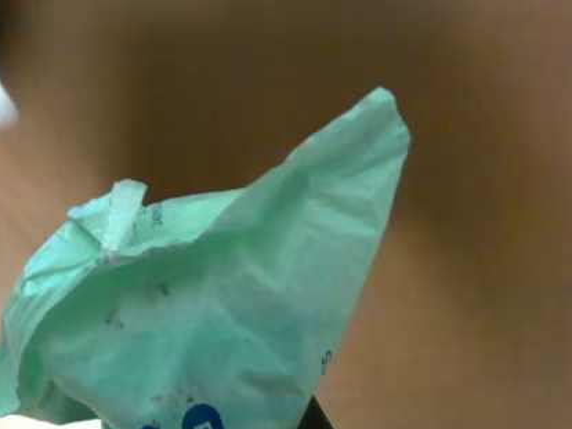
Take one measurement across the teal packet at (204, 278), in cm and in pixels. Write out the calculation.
True size: about 5.7 cm
Edges: (75, 207), (334, 349)
Size in the image = sqrt((334 - 75)^2 + (349 - 207)^2) = 295 px
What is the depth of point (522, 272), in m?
0.183
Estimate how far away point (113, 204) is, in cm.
8.6
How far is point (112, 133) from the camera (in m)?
0.151
